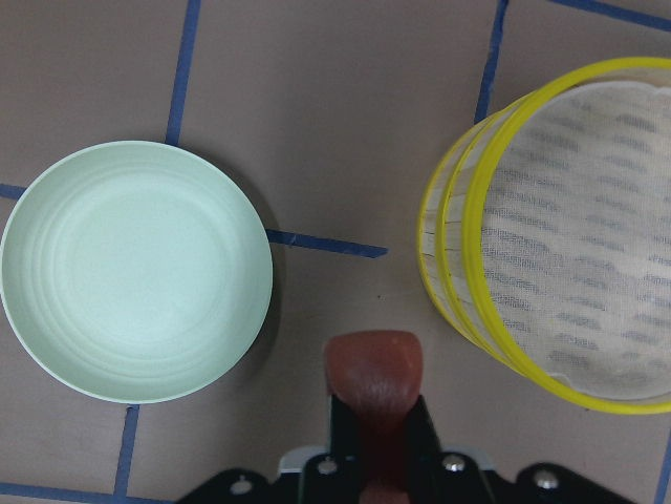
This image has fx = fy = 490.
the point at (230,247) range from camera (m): 0.388
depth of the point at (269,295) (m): 0.377
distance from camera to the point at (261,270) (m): 0.382
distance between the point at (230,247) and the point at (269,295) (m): 0.051
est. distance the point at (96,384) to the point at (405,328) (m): 0.252
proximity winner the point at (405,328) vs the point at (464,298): point at (464,298)
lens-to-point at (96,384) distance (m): 0.380
